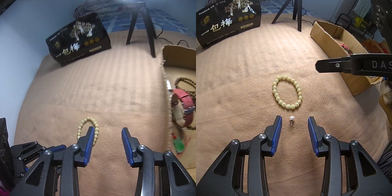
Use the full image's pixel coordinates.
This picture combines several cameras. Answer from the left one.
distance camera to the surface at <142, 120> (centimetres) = 15.7
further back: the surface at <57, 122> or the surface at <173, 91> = surface at <57, 122>
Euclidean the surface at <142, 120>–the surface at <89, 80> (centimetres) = 17.8
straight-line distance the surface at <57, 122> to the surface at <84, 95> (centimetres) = 11.1
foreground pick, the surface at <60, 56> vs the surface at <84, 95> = surface at <84, 95>
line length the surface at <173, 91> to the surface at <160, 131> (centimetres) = 7.5
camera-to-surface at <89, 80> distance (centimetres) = 26.5
